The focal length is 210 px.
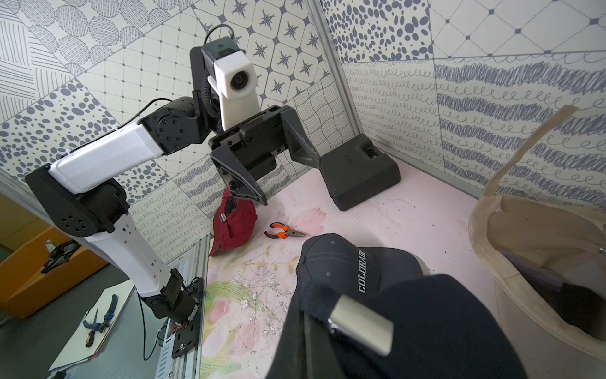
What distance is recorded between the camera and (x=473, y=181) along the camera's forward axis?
1.597 ft

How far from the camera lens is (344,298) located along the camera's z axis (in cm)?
7.5

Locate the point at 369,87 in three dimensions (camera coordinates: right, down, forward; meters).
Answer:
(0.215, -0.285, 0.662)

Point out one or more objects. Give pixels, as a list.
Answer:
- cap (425, 327)
- silver metal buckle (360, 324)

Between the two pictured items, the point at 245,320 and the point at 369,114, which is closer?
the point at 245,320

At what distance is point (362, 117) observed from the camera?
81.1cm

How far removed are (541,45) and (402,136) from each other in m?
0.38

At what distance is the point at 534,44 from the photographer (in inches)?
10.76

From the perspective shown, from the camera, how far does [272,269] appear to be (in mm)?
580

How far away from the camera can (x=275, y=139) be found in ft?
0.91

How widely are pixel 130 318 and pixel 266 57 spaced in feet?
3.03

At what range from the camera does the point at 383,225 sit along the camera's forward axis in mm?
517

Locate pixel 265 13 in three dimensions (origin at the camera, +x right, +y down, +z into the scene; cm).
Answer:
(-10.3, -48.3, 63.9)

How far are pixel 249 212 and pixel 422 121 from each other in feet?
1.77

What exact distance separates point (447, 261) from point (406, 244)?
0.08 metres

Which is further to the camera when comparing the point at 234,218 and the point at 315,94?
the point at 315,94

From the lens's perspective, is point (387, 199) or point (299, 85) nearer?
point (387, 199)

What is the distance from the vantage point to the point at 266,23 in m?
0.65
